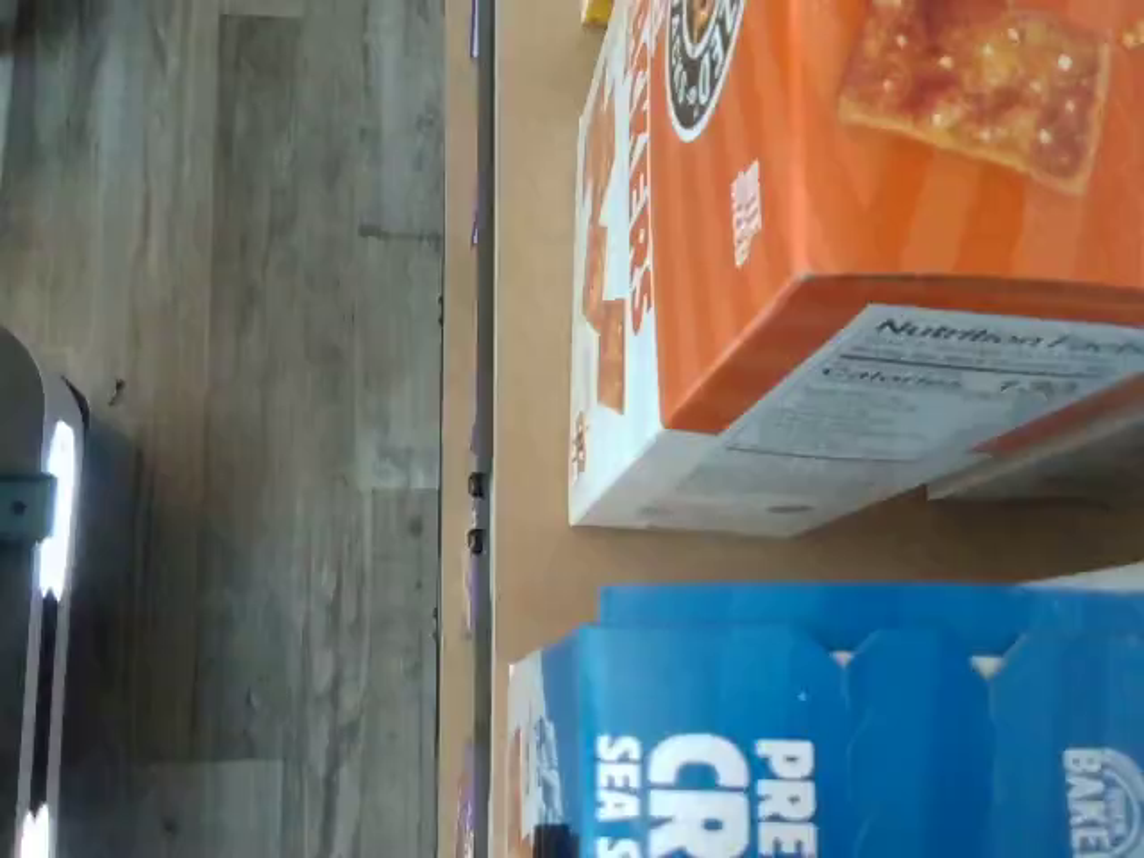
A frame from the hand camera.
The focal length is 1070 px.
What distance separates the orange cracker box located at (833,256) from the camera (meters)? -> Seen from the camera, the orange cracker box located at (833,256) lies at a depth of 0.132 metres.
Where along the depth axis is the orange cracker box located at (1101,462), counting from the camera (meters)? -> The camera is separated from the orange cracker box located at (1101,462) by 0.289 metres.
